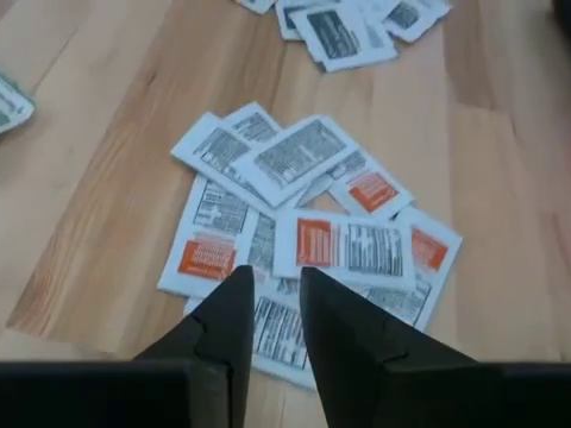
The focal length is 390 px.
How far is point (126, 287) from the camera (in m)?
0.156
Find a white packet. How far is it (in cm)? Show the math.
Pixel: (357, 247)
Endpoints: (275, 241), (410, 255)
Size in pixels = sqrt((410 - 275)^2 + (255 - 241)^2) = 136 px
True size ≈ 6.1 cm
Depth = focal length * true size / size in pixels = 390 * 6.1 / 136 = 17.5 cm
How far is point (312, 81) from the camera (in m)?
0.222
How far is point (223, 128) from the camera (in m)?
0.193
